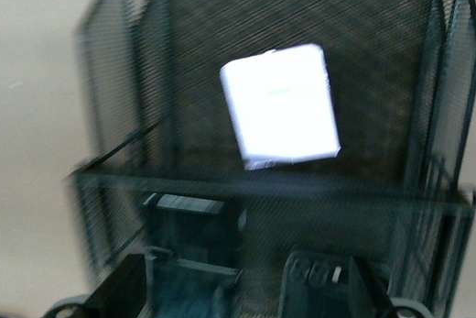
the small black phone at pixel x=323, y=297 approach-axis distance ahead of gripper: 7.7 cm
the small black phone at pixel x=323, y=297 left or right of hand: Right
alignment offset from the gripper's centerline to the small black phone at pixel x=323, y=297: 4.6 cm right; 6.2 cm down
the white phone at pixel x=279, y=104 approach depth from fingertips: 12.2 cm
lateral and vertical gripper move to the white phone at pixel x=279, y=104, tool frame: 1.6 cm right; 7.1 cm up
